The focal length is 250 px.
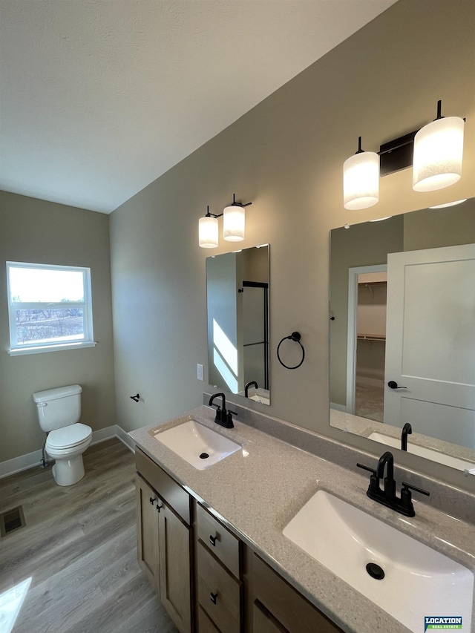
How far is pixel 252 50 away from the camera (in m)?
1.12

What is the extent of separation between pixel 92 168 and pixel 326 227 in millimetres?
1976

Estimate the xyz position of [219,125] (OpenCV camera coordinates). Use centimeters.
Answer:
(-11, -119, 158)

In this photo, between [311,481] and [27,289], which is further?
[27,289]

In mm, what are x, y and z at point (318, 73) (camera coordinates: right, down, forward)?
(368, -1113, 1164)

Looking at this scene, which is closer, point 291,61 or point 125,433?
point 291,61

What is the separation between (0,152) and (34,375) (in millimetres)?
1980

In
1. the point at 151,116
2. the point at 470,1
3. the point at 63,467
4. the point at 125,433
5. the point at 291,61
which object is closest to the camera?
the point at 470,1

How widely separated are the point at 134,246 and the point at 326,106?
81.4 inches

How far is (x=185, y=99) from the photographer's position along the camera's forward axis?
54.4 inches

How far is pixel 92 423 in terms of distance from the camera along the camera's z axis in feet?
9.76

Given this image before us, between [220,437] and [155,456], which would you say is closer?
[155,456]

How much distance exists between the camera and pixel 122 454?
2797 millimetres

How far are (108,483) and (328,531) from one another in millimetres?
2252

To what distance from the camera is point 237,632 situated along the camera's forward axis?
2.91ft

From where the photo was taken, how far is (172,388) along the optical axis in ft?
7.15

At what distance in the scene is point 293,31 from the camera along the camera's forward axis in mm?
1041

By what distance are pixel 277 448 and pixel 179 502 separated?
50 centimetres

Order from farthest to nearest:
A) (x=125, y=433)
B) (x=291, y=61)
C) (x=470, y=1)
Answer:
(x=125, y=433) → (x=291, y=61) → (x=470, y=1)

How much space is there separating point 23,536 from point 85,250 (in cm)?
257

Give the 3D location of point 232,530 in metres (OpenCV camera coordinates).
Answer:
(-0.02, 0.70, 0.83)

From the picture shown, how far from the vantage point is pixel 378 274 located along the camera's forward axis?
1035 millimetres

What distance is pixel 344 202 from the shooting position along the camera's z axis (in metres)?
1.00
